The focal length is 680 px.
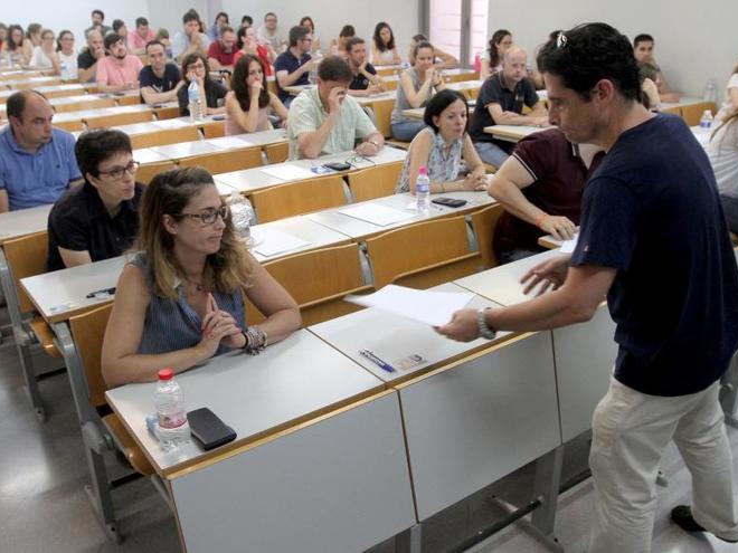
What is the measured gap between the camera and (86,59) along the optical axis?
29.4ft

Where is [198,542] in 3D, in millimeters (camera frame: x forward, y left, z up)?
(1444, 363, -566)

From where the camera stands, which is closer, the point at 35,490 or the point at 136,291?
the point at 136,291

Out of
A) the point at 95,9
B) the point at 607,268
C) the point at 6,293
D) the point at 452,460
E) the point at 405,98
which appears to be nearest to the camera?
the point at 607,268

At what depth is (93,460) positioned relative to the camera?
215cm

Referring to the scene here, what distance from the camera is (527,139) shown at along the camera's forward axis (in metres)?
2.91

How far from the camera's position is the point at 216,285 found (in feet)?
6.65

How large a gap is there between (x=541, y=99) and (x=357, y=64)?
2.23 metres

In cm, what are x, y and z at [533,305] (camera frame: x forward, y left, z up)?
(155, -37, -7)

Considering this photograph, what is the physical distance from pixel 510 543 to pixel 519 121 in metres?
3.73

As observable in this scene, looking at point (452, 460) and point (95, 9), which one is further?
point (95, 9)

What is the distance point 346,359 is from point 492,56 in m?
6.12

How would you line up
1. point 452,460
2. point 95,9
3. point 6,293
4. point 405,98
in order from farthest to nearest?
1. point 95,9
2. point 405,98
3. point 6,293
4. point 452,460

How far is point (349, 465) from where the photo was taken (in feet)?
5.34

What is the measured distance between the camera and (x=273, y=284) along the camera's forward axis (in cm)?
214

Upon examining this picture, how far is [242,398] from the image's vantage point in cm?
168

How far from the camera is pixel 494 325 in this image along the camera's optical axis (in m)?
1.63

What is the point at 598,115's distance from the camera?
1.42 metres

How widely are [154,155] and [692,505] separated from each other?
141 inches

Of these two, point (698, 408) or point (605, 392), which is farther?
point (605, 392)

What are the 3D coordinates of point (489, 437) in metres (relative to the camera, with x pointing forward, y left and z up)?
(1.88, -0.33, -0.44)

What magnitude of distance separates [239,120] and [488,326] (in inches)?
157

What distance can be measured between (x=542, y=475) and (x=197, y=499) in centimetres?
119
